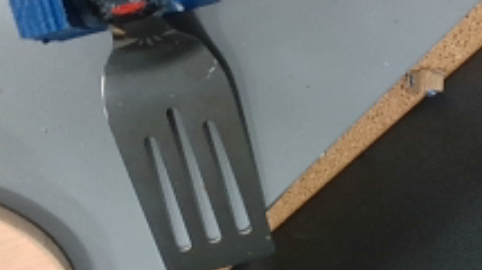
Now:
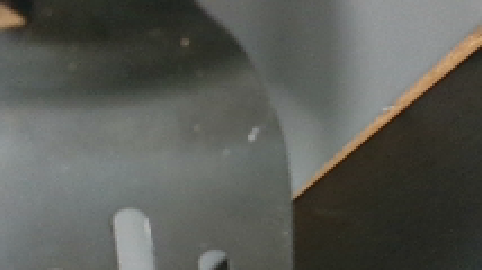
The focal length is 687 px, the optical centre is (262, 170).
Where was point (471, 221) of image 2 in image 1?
[406, 235]
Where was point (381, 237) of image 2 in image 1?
[343, 250]
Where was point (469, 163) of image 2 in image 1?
[407, 191]
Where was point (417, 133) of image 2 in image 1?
[372, 170]
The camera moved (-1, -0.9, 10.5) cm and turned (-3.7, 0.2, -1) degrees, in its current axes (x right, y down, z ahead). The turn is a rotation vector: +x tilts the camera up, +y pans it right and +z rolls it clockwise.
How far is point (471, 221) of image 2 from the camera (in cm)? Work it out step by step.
In image 1: (406, 235)
Lens distortion: small
With the camera's turn undone = (406, 235) rotated by (3.7, -0.2, 1) degrees = (402, 193)
Shift in x = 402 − 471 = -69 px
Pixels from centre = 402 − 262 = 140 px
Depth = (focal length × move right − pixels from centre × move ahead) ÷ shift = (687 × (-1) − 140 × 10.5) ÷ (-69) = (-687 − 1470) ÷ (-69) = -2157 ÷ (-69) = 31.3 cm
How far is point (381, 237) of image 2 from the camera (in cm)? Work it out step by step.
In image 1: (343, 250)
Lens distortion: small
With the camera's turn undone = (343, 250) rotated by (3.7, -0.2, 1) degrees = (339, 207)
Shift in x = 339 − 381 = -42 px
Pixels from centre = 339 − 262 = 77 px
Depth = (focal length × move right − pixels from centre × move ahead) ÷ shift = (687 × (-1) − 77 × 10.5) ÷ (-42) = (-687 − 808.5) ÷ (-42) = -1495.5 ÷ (-42) = 35.6 cm
